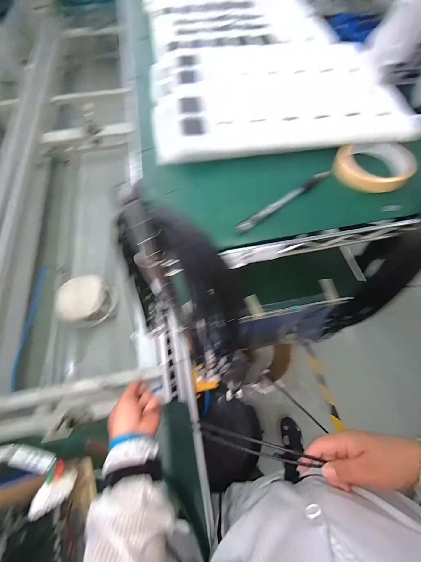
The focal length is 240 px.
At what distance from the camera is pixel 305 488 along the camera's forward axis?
352 mm

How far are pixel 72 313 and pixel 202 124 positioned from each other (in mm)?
1318

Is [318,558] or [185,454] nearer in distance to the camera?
[318,558]

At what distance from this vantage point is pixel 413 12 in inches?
24.56

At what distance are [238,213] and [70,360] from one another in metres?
1.319

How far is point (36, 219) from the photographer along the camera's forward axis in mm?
1611

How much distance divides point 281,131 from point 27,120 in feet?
5.636

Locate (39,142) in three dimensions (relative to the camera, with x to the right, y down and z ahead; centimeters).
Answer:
(-100.5, -81.3, 142.1)

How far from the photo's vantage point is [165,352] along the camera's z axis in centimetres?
78.0

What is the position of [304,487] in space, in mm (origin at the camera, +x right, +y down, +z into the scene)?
(138, 304, 358)

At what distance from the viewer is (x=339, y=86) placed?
1.254 feet

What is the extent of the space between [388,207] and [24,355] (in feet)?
4.884

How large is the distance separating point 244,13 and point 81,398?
1.596 metres

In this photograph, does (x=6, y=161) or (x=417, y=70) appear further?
(x=6, y=161)

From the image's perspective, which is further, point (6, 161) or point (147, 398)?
point (6, 161)

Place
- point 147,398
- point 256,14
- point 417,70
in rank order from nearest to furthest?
point 147,398
point 256,14
point 417,70

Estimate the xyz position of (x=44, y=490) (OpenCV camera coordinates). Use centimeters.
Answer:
(-18.5, 23.3, 26.9)

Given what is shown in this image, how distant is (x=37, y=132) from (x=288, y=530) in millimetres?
1937

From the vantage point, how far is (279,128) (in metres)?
0.361

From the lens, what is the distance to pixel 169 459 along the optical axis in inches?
24.43

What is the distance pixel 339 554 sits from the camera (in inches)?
9.51

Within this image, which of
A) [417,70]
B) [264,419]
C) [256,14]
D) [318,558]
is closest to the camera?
[318,558]

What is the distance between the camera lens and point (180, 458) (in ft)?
2.066
